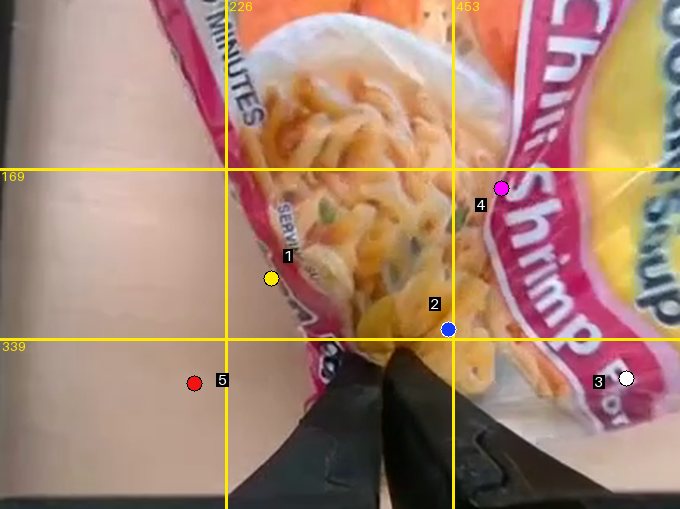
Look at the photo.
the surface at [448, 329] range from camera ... 11.0 cm.
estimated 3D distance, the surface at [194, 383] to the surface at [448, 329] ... 6.0 cm.
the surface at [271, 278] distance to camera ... 12.9 cm.
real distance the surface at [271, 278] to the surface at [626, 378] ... 7.8 cm.
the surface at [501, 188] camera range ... 10.9 cm.
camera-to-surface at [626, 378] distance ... 11.6 cm.
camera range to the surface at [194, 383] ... 12.9 cm.
